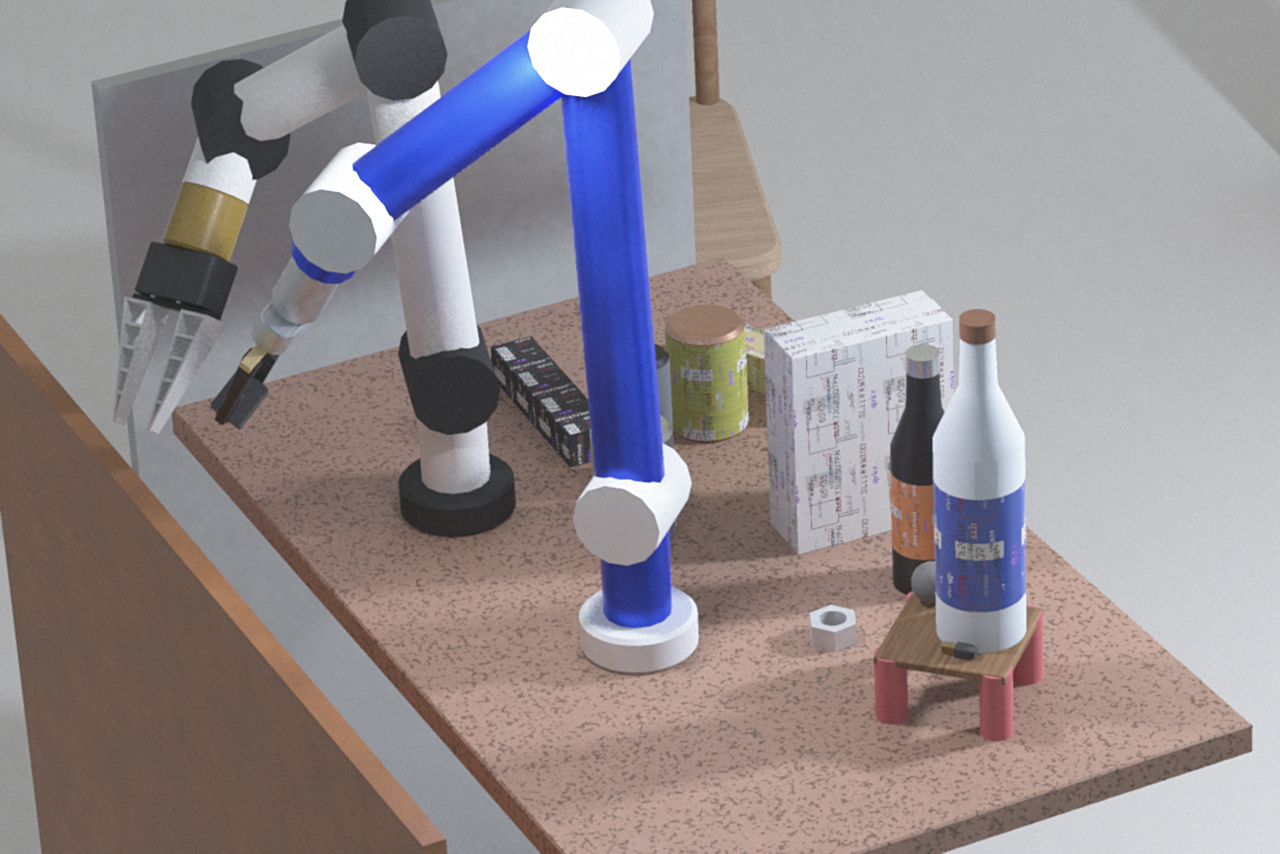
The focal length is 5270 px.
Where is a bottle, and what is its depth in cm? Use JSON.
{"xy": [979, 502], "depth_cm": 436.2}
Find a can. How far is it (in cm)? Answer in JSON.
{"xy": [707, 373], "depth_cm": 484.5}
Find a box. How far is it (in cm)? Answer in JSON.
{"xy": [545, 397], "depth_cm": 490.0}
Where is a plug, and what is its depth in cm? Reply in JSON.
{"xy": [960, 650], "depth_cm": 442.4}
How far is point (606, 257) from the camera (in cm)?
436.9
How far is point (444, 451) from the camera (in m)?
4.737
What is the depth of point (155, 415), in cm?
468.2
